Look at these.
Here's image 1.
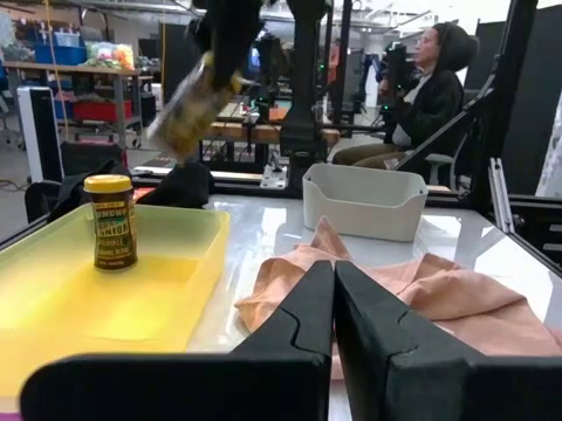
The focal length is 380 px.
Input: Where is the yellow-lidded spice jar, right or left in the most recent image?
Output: left
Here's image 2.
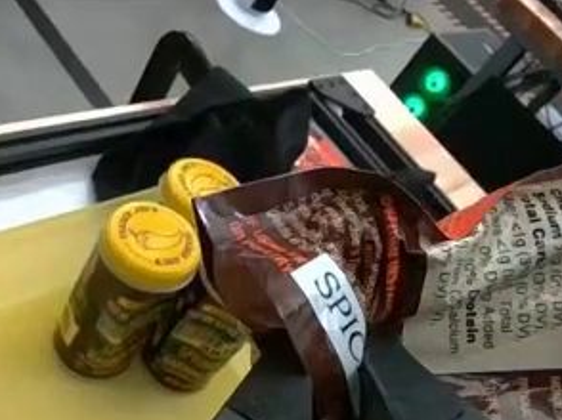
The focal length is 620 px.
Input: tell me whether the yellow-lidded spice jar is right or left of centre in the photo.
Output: left
